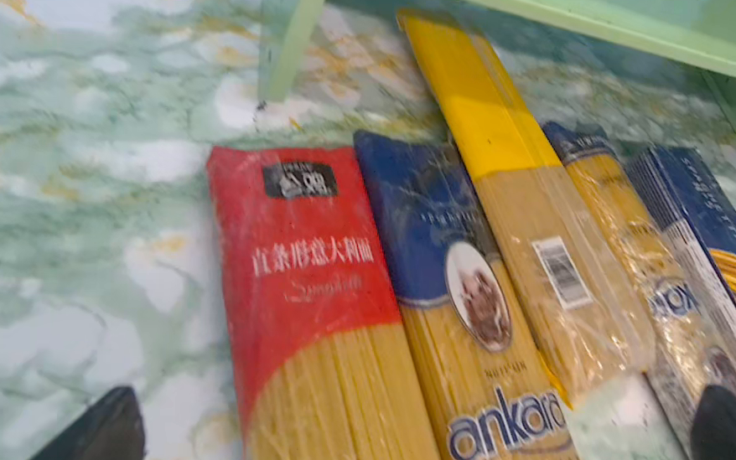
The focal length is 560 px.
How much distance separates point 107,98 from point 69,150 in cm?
3.5

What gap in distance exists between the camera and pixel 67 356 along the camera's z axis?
259mm

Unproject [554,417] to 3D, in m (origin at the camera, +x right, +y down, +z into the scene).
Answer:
(0.094, 0.084, 0.299)

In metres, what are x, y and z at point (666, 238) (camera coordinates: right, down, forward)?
(0.224, 0.005, 0.416)

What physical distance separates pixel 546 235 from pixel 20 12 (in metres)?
0.324

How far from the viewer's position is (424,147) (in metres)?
0.351

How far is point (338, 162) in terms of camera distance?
0.319m

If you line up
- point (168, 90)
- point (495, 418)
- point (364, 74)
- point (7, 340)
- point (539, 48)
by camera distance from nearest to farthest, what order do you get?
point (7, 340)
point (495, 418)
point (168, 90)
point (364, 74)
point (539, 48)

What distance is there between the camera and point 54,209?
0.918 ft

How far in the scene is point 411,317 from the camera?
300 mm

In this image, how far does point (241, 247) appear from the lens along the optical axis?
0.903 ft

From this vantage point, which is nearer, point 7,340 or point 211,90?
point 7,340

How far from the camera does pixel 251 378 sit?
0.259 metres

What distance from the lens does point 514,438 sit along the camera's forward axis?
28.0cm

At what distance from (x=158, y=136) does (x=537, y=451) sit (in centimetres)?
24.1

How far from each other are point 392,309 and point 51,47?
22.8 centimetres

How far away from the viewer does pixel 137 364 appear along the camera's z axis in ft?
0.879

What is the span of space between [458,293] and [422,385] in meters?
0.045

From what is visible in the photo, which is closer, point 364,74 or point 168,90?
point 168,90

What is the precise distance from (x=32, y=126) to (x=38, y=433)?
13.3 centimetres

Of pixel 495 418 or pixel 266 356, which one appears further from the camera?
pixel 495 418

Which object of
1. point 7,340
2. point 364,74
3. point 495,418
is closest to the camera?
point 7,340

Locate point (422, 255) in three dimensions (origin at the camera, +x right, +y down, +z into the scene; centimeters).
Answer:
(3.1, 1.0, 30.8)
